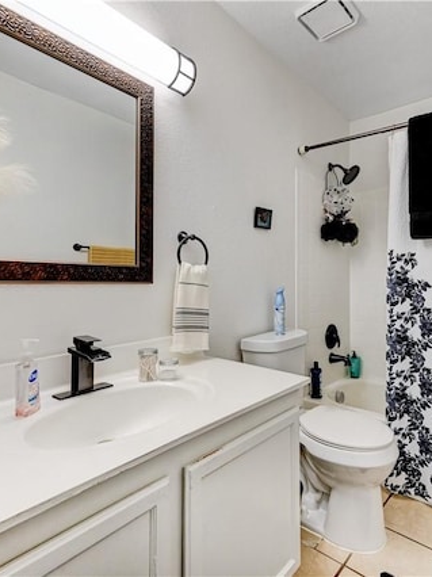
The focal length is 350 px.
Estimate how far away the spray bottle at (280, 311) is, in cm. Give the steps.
Edge pixels: (279, 287), (279, 335)
Physical size: about 23.7 cm
Apparent size = 335 - 287 = 48 px
Distance from the camera = focal length * physical size / apparent size = 350 * 23.7 / 48 = 172.8 cm
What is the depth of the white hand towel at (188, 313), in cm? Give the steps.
Edge pixels: (192, 264), (189, 353)
Physical size: about 33.8 cm
Apparent size = sqrt((192 - 189)^2 + (353 - 264)^2) = 89 px
Distance from the camera = focal length * physical size / apparent size = 350 * 33.8 / 89 = 132.9 cm
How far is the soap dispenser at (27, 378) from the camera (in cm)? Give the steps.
Edge pixels: (27, 338), (27, 416)
Physical size: about 18.9 cm
Apparent size = 416 - 338 = 78 px
Distance from the camera = focal length * physical size / apparent size = 350 * 18.9 / 78 = 84.8 cm
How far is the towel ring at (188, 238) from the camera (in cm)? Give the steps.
Edge pixels: (180, 231), (180, 263)
Physical size: about 13.0 cm
Apparent size = 263 - 231 = 32 px
Distance from the camera = focal length * physical size / apparent size = 350 * 13.0 / 32 = 142.2 cm
